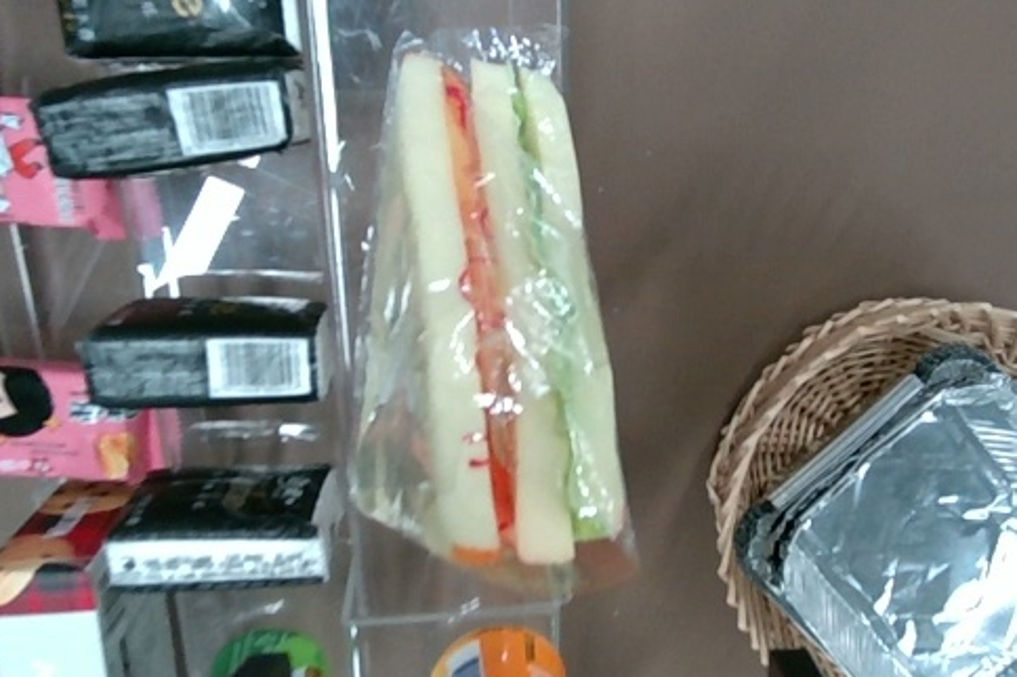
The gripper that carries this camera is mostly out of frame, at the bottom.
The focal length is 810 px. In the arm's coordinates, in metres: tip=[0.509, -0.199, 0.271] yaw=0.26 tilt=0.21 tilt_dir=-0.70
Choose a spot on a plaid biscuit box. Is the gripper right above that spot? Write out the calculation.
Plaid biscuit box: at (82, 650)
Going straight down, the gripper lands at: (531, 588)
Error right in the image ≈ -0.177 m
Error up in the image ≈ -0.098 m
Image right, in the arm's axes = (cos(yaw), sin(yaw)) = (cos(0.26), sin(0.26)) = (0.966, 0.257)
Image up, in the arm's axes = (-sin(yaw), cos(yaw)) = (-0.257, 0.966)
Move = error right · image right + error up · image up = -0.177 · (0.966, 0.257) + (-0.098) · (-0.257, 0.966) = (-0.146, -0.140) m
Target = tip + move = (0.509, -0.199) + (-0.146, -0.140) = (0.363, -0.339) m
Length of the move = √((-0.146)² + (-0.140)²) = 0.202 m
Lined up (within 0.02 m)? 0.202 ≥ 0.02, so no
